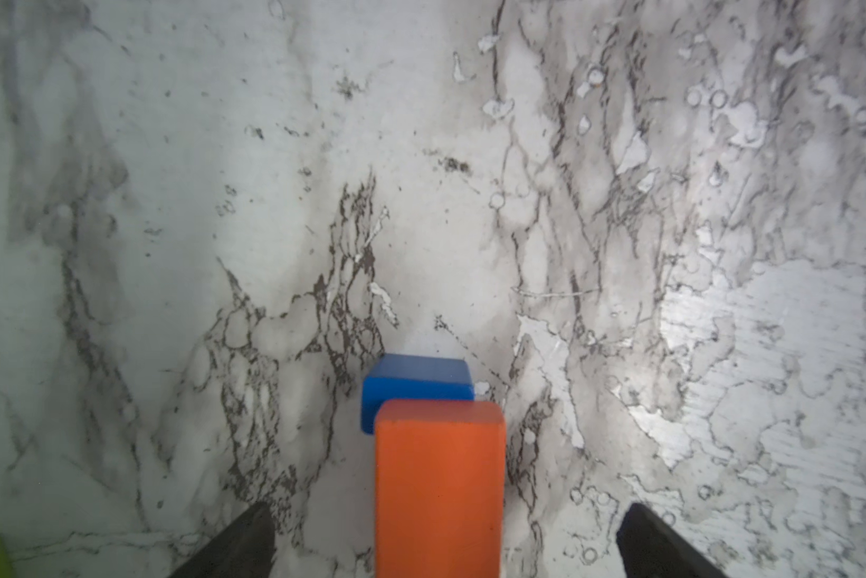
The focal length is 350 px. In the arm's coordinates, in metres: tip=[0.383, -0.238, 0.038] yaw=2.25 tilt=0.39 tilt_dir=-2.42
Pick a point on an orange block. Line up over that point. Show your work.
Orange block: at (439, 490)
Where the gripper would land: (442, 526)
Offset right in the image ≈ 0.000 m
Offset up in the image ≈ 0.017 m
Image right, in the arm's axes = (cos(yaw), sin(yaw)) = (cos(2.25), sin(2.25)) = (-0.628, 0.778)
Image up, in the arm's axes = (-sin(yaw), cos(yaw)) = (-0.778, -0.628)
Move = offset right · image right + offset up · image up = 0.000 · (-0.628, 0.778) + 0.017 · (-0.778, -0.628) = (-0.013, -0.011) m
Goal = tip + move = (0.383, -0.238) + (-0.013, -0.011) = (0.370, -0.249) m
Distance to move = √((-0.013)² + (-0.011)²) = 0.017 m
Lined up before the move (within 0.02 m)? 0.017 < 0.02, so yes
